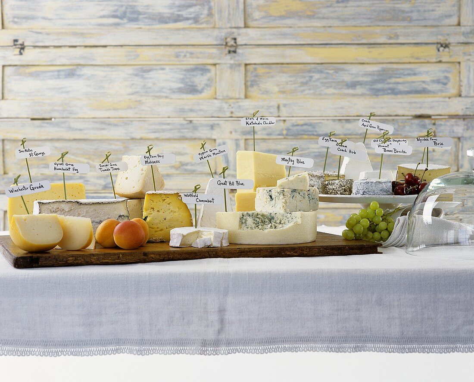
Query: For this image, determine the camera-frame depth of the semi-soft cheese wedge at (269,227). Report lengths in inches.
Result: 48.7 in
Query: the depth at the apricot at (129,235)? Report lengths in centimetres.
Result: 116.7 cm
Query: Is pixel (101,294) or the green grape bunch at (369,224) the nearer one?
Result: Pixel (101,294)
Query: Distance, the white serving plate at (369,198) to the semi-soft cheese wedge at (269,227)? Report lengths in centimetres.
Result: 22.9 cm
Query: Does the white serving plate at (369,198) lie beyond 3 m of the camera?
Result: No
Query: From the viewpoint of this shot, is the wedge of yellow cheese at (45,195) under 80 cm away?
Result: No
